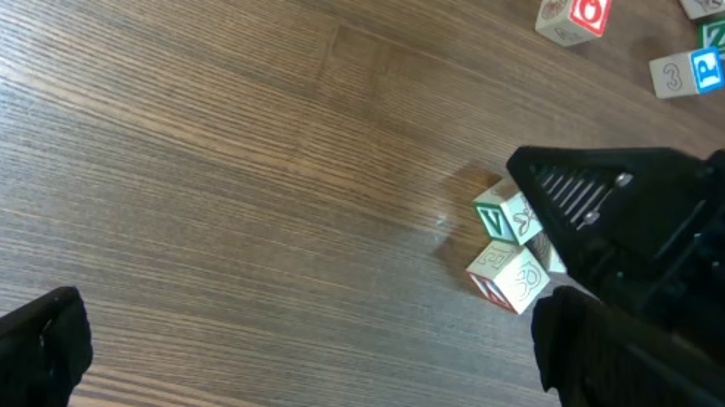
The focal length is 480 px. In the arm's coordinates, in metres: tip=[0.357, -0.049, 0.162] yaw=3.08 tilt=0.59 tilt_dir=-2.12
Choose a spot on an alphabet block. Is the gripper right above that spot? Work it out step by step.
Alphabet block: pixel (508, 247)
Spot straight below the gripper: (220, 223)
Error right in the picture: about 0.171 m
Error up in the picture: about -0.016 m
Picture right, in the arm's axes = (cos(yaw), sin(yaw)) = (cos(3.08), sin(3.08)) = (-0.998, 0.062)
Picture up, in the arm's axes = (-sin(yaw), cos(yaw)) = (-0.062, -0.998)
Move = error right * picture right + error up * picture up = 0.171 * (-0.998, 0.062) + (-0.016) * (-0.062, -0.998) = (-0.170, 0.027) m
New position = tip + move = (0.357, -0.049) + (-0.170, 0.027) = (0.187, -0.022) m
Length of the move = sqrt((-0.170)^2 + 0.027^2) = 0.172 m
Lined up (within 0.02 m)? 0.172 >= 0.02, so no
